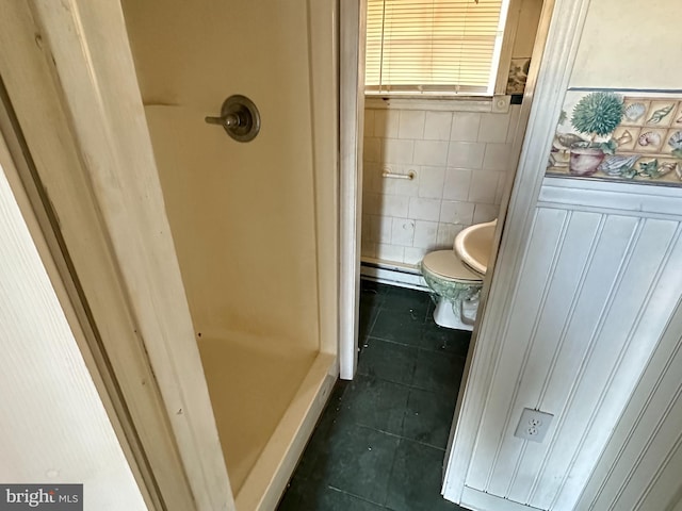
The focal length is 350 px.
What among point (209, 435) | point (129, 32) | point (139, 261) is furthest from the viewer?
point (129, 32)

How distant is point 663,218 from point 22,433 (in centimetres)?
105

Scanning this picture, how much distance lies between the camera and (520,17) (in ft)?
5.15

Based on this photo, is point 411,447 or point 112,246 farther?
point 411,447

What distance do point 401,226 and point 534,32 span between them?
1150 millimetres

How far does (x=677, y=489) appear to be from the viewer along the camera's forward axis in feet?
2.09

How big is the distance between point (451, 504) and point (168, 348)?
1.19m

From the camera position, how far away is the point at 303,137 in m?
1.21

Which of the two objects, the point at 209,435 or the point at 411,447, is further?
the point at 411,447

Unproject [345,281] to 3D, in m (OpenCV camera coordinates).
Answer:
(0.02, 0.11, 1.46)

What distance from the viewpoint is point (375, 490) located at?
121 cm

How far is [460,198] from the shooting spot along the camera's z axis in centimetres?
199

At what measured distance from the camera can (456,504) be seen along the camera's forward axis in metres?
1.18

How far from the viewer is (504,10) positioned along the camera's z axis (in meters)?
1.60

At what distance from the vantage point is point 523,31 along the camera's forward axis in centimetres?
158

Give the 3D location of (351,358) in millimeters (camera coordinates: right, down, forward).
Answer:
(47, 476, 1611)

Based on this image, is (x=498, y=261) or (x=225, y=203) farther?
(x=225, y=203)

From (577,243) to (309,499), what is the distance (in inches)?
44.9

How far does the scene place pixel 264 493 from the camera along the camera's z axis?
1056 millimetres

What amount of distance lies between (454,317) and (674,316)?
4.14ft

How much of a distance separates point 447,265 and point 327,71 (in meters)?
1.12

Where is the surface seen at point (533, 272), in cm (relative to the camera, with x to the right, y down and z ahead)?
(43, 4, 77)

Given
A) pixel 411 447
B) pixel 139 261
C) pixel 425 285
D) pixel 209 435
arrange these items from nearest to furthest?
pixel 139 261 → pixel 209 435 → pixel 411 447 → pixel 425 285
